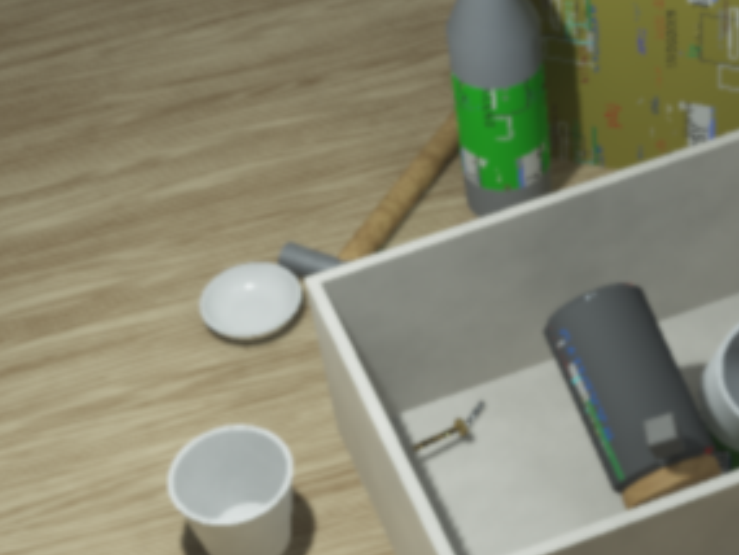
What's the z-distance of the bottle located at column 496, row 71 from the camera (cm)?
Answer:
146 cm
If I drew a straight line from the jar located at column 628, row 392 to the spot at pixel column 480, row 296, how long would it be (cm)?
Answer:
17 cm
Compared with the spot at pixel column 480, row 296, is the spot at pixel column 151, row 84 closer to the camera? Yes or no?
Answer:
no
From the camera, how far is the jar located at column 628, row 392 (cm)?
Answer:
126 cm
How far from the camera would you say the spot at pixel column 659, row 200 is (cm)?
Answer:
138 cm
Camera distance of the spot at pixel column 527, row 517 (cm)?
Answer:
135 cm
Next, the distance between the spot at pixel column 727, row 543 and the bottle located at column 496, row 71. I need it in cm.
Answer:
46 cm
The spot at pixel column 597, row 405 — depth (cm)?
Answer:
127 cm
